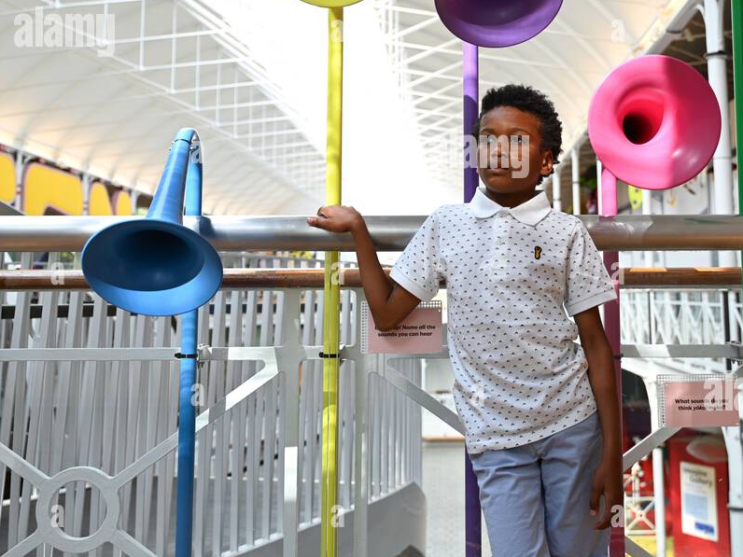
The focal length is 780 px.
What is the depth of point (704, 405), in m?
1.709
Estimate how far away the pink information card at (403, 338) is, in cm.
161.4
